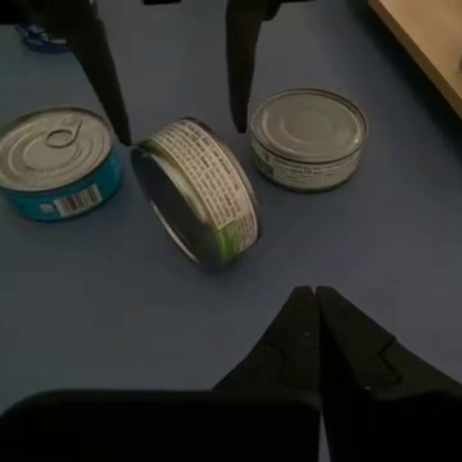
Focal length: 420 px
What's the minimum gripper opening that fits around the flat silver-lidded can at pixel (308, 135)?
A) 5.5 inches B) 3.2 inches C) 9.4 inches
B
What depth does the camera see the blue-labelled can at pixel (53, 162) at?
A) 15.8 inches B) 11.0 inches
B
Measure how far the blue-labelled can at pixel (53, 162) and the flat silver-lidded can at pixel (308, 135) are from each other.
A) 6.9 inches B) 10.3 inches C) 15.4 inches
A
